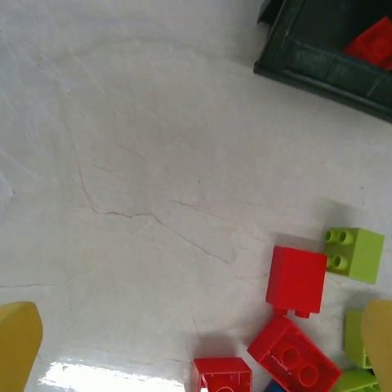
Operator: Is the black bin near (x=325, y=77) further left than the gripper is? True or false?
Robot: false
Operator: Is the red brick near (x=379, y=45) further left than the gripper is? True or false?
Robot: false
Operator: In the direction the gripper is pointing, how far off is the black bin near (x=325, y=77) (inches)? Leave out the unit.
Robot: 5.7
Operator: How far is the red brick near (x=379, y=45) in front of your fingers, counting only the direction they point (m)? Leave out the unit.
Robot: 0.177
